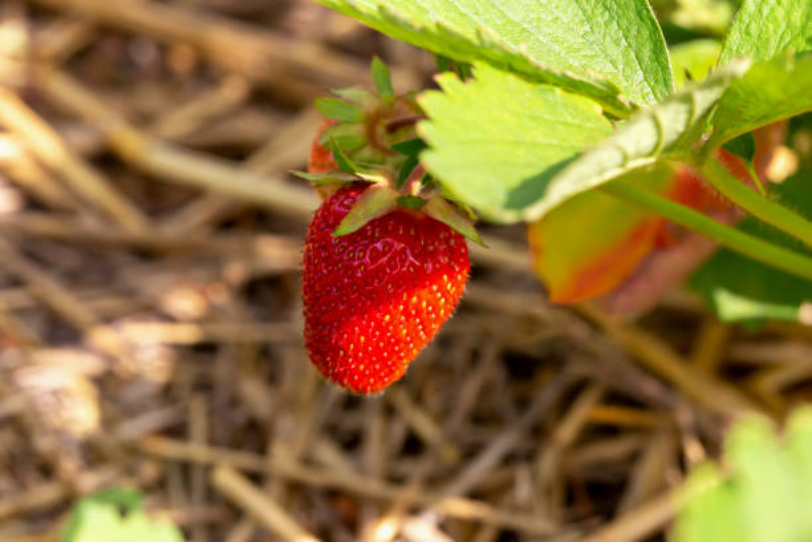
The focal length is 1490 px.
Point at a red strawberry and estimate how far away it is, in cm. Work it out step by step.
Pixel: (377, 291)
Edges: (340, 384), (409, 209)
Apparent span = √((409 - 340)² + (384 - 209)²) = 188 px
True span ≈ 3.7 cm
Depth = focal length · true span / apparent span = 1490 · 3.7 / 188 = 29.3 cm
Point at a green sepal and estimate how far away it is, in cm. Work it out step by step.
Pixel: (324, 177)
Edges: (288, 172), (357, 180)
Apparent span = √((357 - 288)² + (180 - 172)²) = 69 px
True span ≈ 1.4 cm
Depth = focal length · true span / apparent span = 1490 · 1.4 / 69 = 30.2 cm
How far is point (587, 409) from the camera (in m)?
0.429
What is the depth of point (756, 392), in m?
0.433
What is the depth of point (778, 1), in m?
0.266
